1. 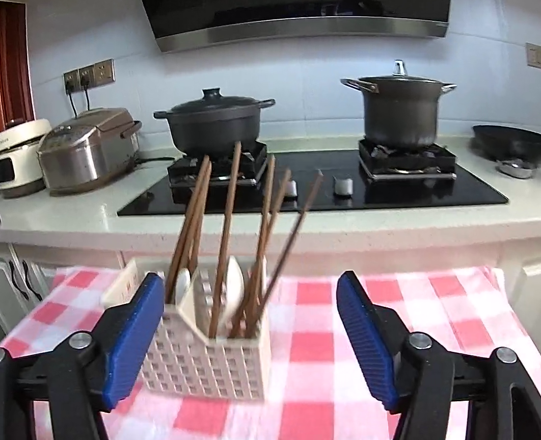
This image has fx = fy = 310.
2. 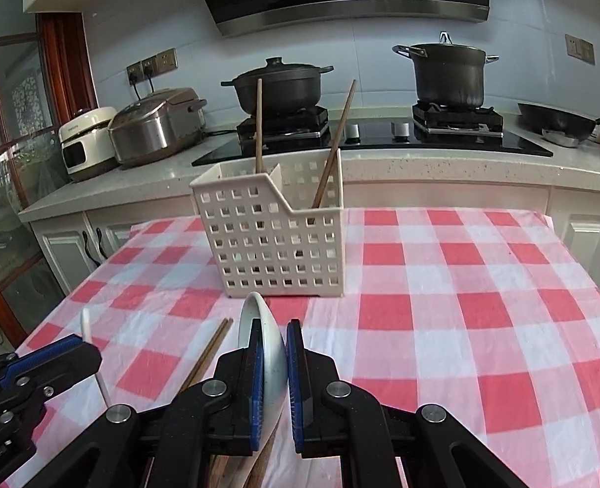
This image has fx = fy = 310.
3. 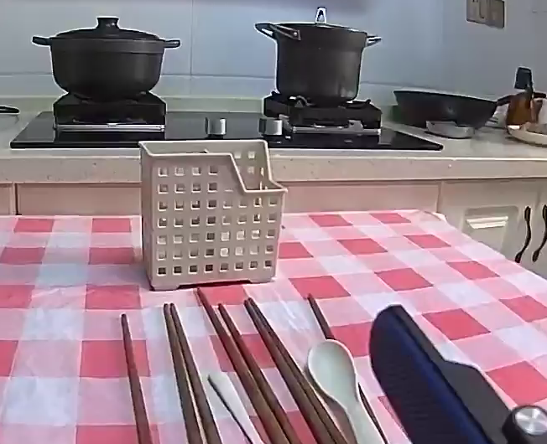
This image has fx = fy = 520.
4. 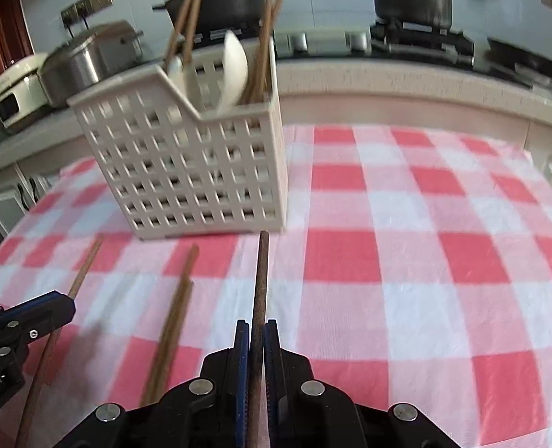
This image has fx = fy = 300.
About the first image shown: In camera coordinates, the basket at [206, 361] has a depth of 0.28 m.
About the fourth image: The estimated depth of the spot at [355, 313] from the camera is 0.18 m.
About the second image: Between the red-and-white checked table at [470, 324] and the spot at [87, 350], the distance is 0.32 m.
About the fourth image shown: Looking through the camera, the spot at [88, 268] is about 0.24 m away.
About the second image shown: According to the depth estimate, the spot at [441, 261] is 0.37 m from the camera.
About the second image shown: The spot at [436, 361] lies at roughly 0.24 m from the camera.
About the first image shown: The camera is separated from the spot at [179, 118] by 0.67 m.
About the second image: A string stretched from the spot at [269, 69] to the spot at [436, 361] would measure 0.72 m.
